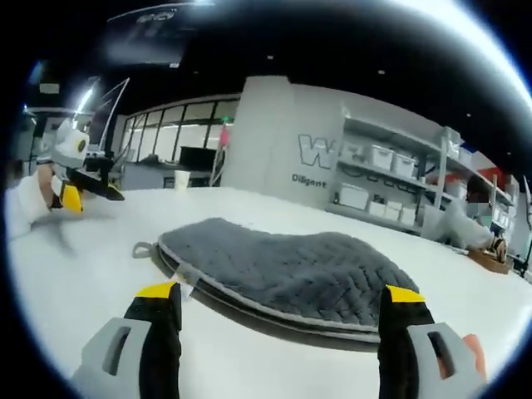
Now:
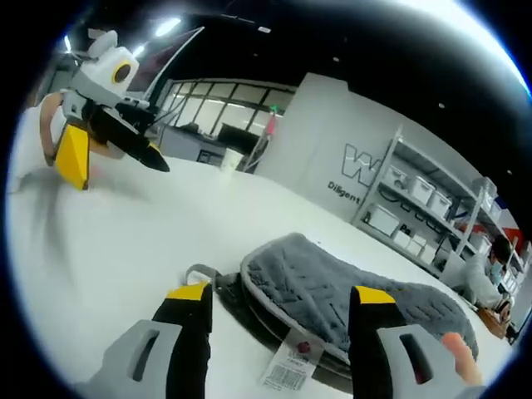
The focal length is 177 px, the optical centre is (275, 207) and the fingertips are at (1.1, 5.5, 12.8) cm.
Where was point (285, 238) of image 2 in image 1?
[199, 224]
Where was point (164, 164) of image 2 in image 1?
[121, 196]
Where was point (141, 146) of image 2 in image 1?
[105, 187]
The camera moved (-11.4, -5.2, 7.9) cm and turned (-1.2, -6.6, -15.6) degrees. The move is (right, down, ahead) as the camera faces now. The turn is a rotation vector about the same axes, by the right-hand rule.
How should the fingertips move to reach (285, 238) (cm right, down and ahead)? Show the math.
Match in image 1: (199, 224)
Lens distortion: too large to triangulate
Depth by eye: about 22.7 cm
Right of the camera = (x - centre x) * depth / focal length = (285 - 275) * 22.7 / 177 = 1.3 cm
Down from the camera = (y - centre y) * depth / focal length = (238 - 207) * 22.7 / 177 = 4.0 cm
Offset = (right, down, depth) - fingertips = (1.3, 4.0, 22.7) - (1.1, 5.5, 12.8) = (0.2, -1.5, 9.9) cm
If I closed now, would that point be between the fingertips? no
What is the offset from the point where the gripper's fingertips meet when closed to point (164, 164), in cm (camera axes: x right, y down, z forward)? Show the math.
Match in image 1: (121, 196)
Lens distortion: too large to triangulate
Depth by eye: about 20.0 cm
Right of the camera: about -15.2 cm
Down from the camera: about -5.9 cm
Offset = (right, down, depth) - fingertips = (-15.2, -5.9, 20.0) - (1.1, 5.5, 12.8) = (-16.3, -11.4, 7.2) cm
If I closed now, would that point be between the fingertips? no
